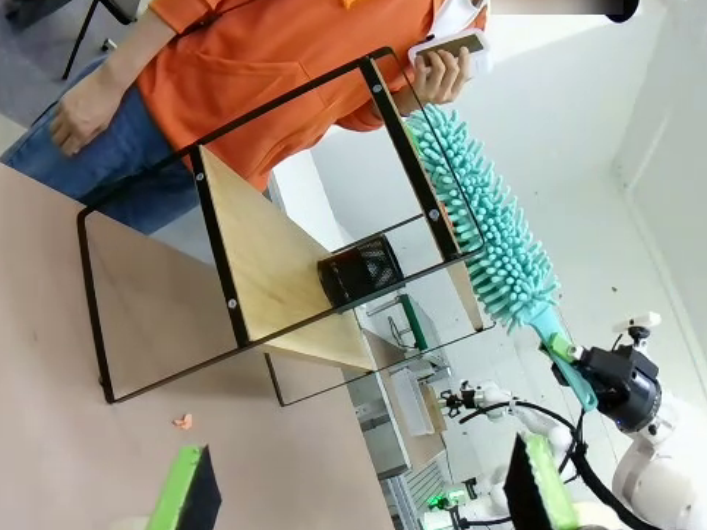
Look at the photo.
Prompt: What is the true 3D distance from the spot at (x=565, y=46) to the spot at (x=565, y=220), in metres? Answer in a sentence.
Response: That's roughly 1.65 m.

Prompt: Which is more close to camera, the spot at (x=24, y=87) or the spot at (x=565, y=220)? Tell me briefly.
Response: Going with the spot at (x=24, y=87).

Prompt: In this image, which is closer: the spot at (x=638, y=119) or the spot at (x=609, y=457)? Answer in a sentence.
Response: It's the spot at (x=638, y=119).

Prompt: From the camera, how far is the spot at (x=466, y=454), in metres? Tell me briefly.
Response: Roughly 3.18 m.

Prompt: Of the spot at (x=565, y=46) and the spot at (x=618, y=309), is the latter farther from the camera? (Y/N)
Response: Y

